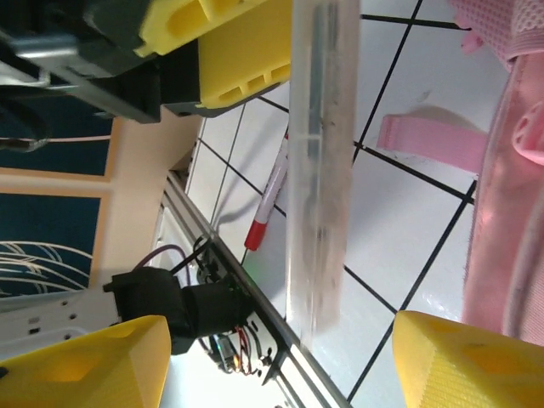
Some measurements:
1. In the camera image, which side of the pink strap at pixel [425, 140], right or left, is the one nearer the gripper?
Left
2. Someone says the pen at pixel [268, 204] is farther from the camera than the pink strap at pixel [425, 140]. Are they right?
Yes
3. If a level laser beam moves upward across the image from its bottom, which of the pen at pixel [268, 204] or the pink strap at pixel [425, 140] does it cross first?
The pen
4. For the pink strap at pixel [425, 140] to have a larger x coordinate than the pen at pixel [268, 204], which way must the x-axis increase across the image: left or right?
Right
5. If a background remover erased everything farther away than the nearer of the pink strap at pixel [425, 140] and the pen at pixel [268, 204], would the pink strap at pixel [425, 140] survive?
Yes
